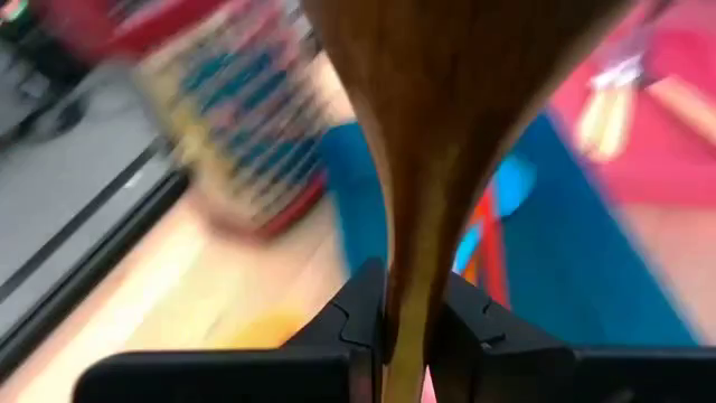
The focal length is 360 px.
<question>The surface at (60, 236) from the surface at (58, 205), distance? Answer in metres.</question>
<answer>Around 0.183 m</answer>
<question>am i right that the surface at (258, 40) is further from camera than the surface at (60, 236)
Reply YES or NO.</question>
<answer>NO</answer>
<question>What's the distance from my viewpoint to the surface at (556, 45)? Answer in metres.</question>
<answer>Around 0.047 m</answer>
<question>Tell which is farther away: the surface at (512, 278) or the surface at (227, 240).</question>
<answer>The surface at (227, 240)</answer>
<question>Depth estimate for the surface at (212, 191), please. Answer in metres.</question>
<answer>Around 0.286 m</answer>
